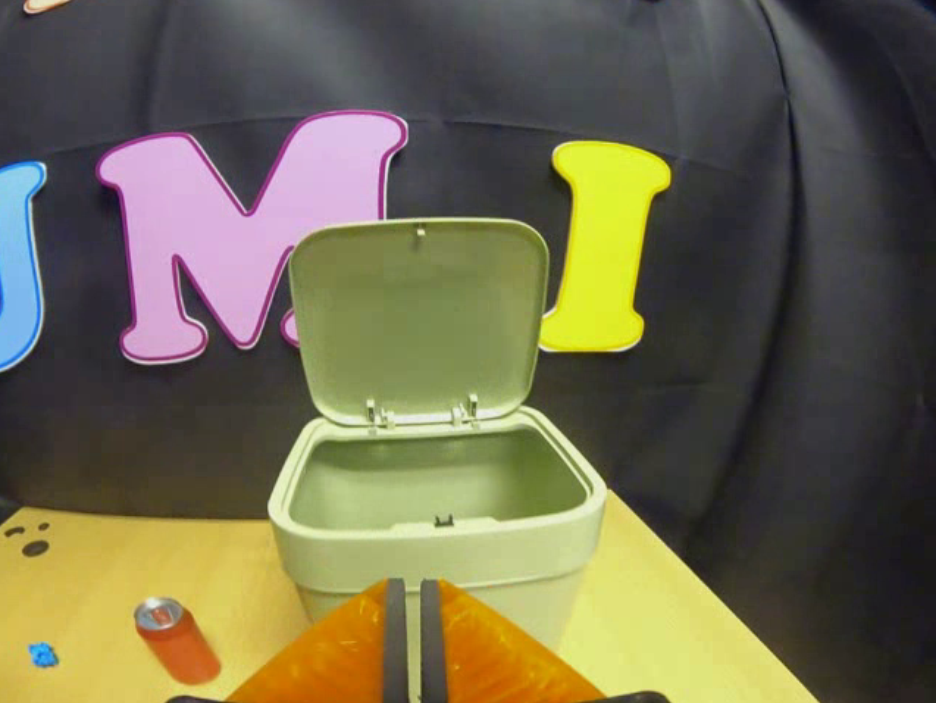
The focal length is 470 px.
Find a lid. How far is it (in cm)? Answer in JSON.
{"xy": [416, 291], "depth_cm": 35.1}
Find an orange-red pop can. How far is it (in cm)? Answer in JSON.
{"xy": [168, 625], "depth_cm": 33.8}
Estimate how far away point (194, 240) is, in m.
0.46
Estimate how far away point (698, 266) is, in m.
0.53
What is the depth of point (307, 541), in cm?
22.4
